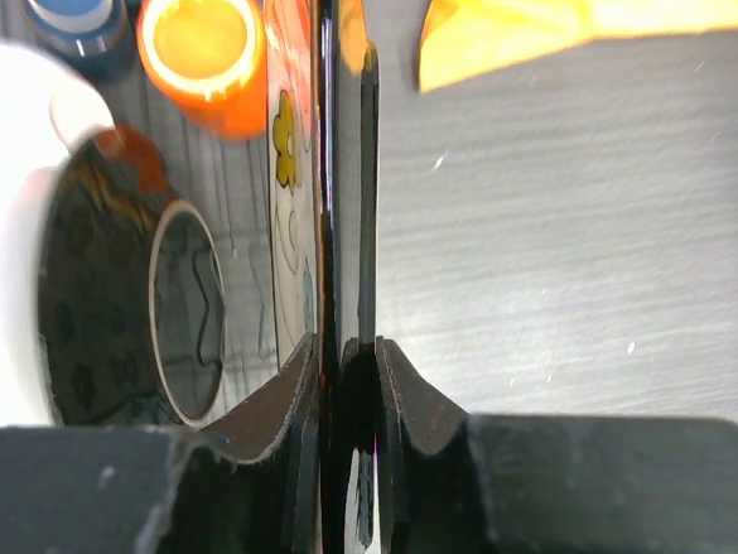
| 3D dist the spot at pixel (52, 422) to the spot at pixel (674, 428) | 21.7 cm |
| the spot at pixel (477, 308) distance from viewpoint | 43.5 cm |
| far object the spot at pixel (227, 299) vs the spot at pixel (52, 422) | The spot at pixel (227, 299) |
